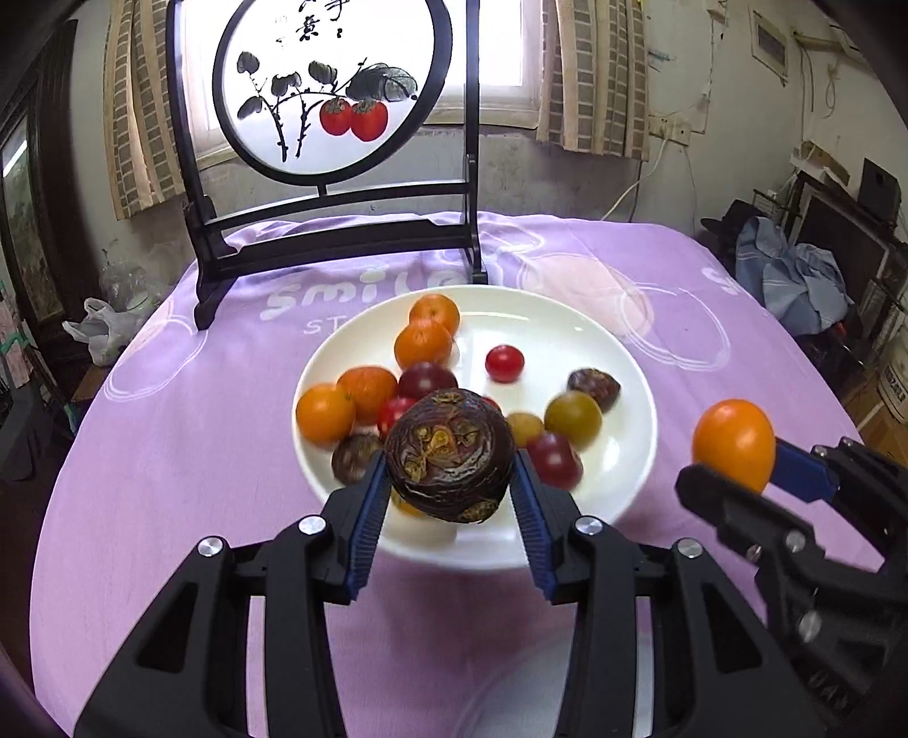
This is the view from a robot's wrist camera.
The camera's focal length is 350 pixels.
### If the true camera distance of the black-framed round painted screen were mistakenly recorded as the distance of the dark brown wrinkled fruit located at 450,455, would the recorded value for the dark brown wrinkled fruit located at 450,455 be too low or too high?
too high

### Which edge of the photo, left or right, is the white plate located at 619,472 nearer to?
right

